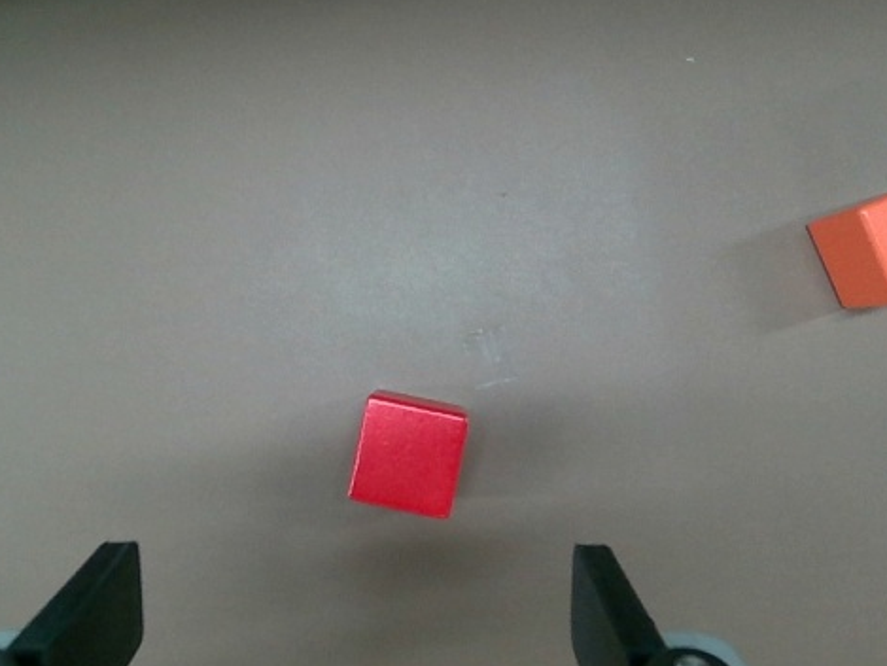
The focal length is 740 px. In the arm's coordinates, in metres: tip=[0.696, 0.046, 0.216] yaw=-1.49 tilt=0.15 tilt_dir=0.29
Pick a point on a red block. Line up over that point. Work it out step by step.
Red block: pixel (413, 438)
Where the gripper would land: (396, 441)
Gap right in the image ≈ 0.007 m
Gap up in the image ≈ 0.002 m
Image right, in the arm's axes = (cos(yaw), sin(yaw)) = (cos(-1.49), sin(-1.49)) = (0.081, -0.997)
Image up, in the arm's axes = (-sin(yaw), cos(yaw)) = (0.997, 0.081)
Move = gap right × image right + gap up × image up = 0.007 × (0.081, -0.997) + 0.002 × (0.997, 0.081) = (0.003, -0.007) m
Target = tip + move = (0.696, 0.046) + (0.003, -0.007) = (0.699, 0.039) m
Distance to move = √(0.003² + (-0.007)²) = 0.008 m
Lined up to begin with (within 0.02 m)? 0.008 < 0.02, so yes
